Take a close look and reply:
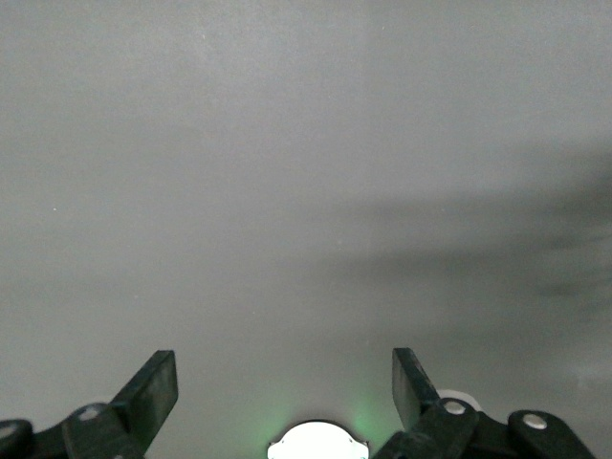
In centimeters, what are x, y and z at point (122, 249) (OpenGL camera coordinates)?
(-29.3, -2.4, -58.0)

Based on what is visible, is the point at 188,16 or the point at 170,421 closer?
the point at 188,16

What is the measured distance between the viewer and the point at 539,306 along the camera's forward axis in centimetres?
58.4

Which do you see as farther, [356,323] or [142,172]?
[356,323]

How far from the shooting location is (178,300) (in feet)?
1.990

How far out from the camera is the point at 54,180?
1.802ft

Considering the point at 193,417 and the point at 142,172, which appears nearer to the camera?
the point at 142,172

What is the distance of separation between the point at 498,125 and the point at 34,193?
2.235 ft

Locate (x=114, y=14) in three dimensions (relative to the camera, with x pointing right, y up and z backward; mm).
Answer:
(-252, 283, -476)

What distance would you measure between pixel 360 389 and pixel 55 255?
55.5cm

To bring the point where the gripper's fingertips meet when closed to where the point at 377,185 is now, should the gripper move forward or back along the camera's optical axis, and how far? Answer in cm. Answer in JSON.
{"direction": "forward", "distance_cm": 36.9}

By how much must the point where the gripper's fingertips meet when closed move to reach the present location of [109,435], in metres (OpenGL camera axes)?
(-0.041, 0.011, 0.071)

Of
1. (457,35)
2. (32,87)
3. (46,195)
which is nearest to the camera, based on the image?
(457,35)

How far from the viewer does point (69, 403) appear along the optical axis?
0.685 meters

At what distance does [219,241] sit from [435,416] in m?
0.501

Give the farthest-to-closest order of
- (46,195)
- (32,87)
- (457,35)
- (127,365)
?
(127,365), (46,195), (32,87), (457,35)

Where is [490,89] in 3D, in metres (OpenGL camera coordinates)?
(0.239, 0.191, -0.486)

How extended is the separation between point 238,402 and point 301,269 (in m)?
0.290

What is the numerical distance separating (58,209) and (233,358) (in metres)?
0.365

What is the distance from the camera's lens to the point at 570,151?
1.662ft

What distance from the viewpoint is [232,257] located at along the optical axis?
0.578m

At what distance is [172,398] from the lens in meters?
0.146

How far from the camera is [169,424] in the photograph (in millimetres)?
692

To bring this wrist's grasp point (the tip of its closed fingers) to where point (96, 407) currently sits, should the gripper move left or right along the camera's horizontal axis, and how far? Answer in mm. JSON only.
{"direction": "left", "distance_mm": 51}

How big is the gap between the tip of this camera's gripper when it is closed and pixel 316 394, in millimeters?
542

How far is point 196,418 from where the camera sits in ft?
2.249

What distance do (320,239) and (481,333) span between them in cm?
30.9
